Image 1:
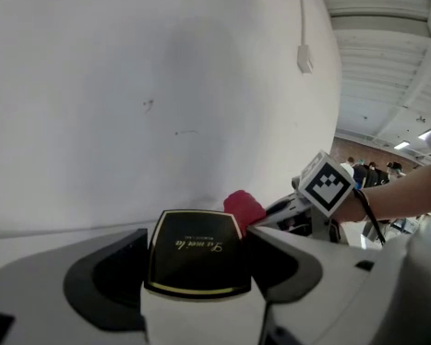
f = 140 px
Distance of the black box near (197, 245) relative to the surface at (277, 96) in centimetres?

About 42.5 centimeters

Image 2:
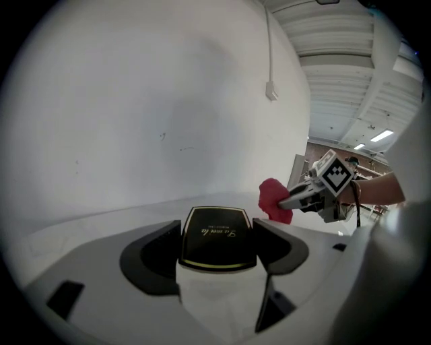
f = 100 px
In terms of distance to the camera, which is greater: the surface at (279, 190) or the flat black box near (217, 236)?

The surface at (279, 190)

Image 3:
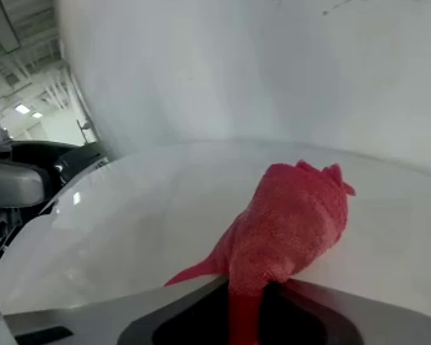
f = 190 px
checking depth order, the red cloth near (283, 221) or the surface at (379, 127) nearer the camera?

The red cloth near (283, 221)

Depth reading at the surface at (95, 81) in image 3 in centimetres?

About 113.7 centimeters

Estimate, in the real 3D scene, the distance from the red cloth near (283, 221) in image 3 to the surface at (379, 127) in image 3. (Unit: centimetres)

About 17.6 centimeters

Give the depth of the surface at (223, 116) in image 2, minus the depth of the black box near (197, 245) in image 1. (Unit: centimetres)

23.3 centimeters

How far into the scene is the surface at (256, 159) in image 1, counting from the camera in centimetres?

About 39.3 centimeters

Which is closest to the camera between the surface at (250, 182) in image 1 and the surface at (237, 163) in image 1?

The surface at (237, 163) in image 1

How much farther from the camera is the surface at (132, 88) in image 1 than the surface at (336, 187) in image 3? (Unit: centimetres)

4.8 centimeters

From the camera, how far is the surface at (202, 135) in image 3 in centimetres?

About 46.7 centimeters

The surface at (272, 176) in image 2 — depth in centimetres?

About 73.5 centimeters

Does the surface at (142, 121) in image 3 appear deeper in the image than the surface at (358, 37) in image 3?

Yes

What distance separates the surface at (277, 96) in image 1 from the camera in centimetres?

About 35.9 centimeters

